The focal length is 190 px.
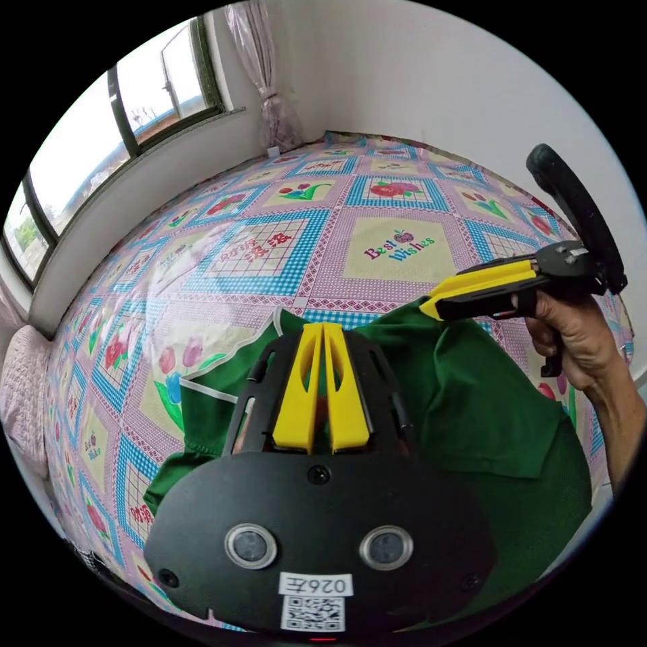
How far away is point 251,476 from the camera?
0.043 m

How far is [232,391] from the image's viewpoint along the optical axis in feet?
0.665

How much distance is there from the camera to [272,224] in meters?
0.398

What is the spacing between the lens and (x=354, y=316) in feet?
0.796

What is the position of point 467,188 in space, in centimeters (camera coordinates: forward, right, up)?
(42.4, 47.6, 45.5)

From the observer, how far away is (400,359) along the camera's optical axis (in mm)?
189

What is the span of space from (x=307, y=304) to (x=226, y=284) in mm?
164

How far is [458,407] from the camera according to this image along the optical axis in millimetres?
152

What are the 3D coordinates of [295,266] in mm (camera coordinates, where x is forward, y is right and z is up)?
(306, -46, 94)

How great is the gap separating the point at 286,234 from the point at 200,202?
0.668 m

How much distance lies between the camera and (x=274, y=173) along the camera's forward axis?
660mm

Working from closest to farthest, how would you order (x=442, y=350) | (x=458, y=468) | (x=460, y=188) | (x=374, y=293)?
(x=458, y=468), (x=442, y=350), (x=374, y=293), (x=460, y=188)

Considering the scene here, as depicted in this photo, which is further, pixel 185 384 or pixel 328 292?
pixel 328 292

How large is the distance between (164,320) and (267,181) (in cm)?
63.4

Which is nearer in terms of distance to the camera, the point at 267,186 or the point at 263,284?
the point at 263,284

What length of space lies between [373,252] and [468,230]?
23.8cm

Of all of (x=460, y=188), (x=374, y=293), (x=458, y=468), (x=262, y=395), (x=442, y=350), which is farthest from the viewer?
(x=460, y=188)

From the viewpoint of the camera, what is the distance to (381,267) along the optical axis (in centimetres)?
27.8

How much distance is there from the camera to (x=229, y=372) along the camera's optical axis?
0.219m

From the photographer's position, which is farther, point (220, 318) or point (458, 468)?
point (220, 318)

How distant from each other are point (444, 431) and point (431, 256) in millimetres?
262

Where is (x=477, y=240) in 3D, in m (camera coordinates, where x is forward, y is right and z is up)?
(0.287, 0.309, 0.171)

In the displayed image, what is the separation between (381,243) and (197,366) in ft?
1.158
